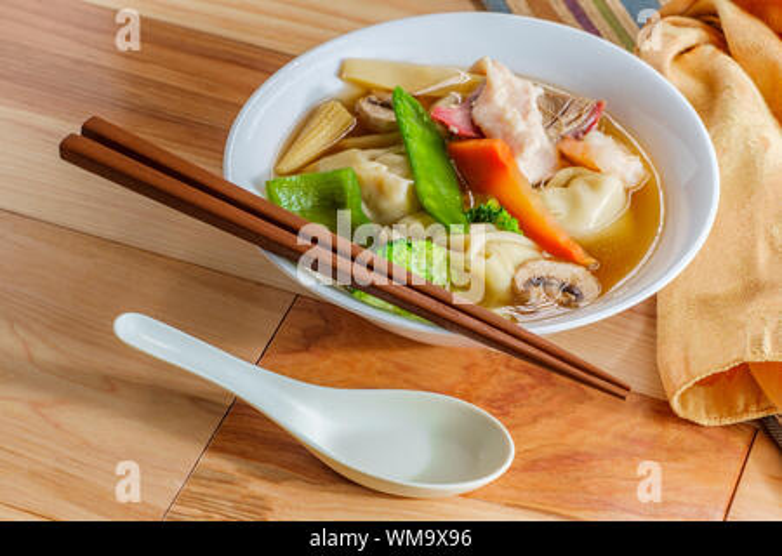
- the white bowl seen at (x=534, y=61) distance to camera: 0.565 meters
- viewer distance to the carrot slice seen at (x=515, y=195): 0.520 meters
- depth to the spot at (x=494, y=181): 0.524 meters
